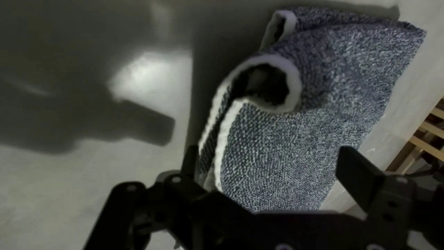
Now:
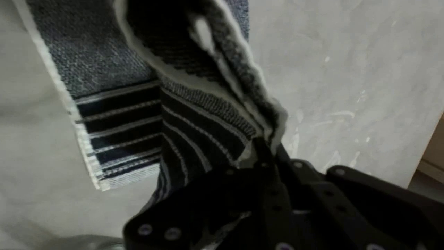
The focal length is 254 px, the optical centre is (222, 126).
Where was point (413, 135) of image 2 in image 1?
[389, 159]
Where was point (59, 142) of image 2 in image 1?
hidden
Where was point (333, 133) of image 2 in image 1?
hidden
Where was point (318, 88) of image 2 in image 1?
[366, 141]
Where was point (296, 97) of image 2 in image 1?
hidden
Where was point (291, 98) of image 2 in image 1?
hidden
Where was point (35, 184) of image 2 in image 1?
out of view
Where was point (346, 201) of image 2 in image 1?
on the gripper
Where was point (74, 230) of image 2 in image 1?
out of view
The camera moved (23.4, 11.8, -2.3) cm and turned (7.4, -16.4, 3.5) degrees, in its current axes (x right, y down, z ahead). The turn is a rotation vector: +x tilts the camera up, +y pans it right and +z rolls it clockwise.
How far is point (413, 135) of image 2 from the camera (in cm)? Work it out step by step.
Match in image 1: (389, 159)
Lens distortion: small
Corrected for the turn = (389, 159) rotated by (-7.4, 16.4, -3.5) degrees = (533, 192)
Disparity in x = 533 - 413 = 120 px
Pixels from centre = 533 - 222 = 311 px
Depth = (focal length * move right - pixels from centre * move ahead) / disparity = (254 * 23.4 - 311 * (-2.3)) / 120 = (5943.6 - (-715.3)) / 120 = 6658.9 / 120 = 55.5 cm
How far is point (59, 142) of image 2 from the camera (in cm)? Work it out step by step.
Match in image 1: hidden, so can't triangulate
Depth ~ 27.0 cm
